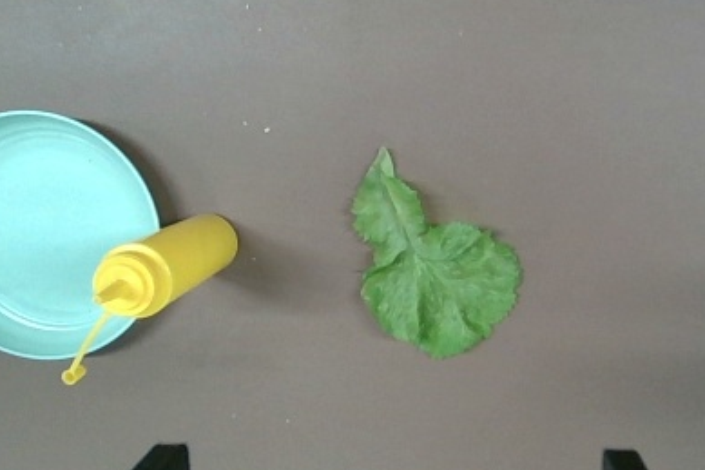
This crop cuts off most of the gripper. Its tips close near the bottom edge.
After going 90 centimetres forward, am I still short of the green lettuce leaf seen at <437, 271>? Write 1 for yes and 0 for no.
0

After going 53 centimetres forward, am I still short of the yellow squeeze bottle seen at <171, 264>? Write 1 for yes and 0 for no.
0

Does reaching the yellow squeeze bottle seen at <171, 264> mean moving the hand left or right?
Left!

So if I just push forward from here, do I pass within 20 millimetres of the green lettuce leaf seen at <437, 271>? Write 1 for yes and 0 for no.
0

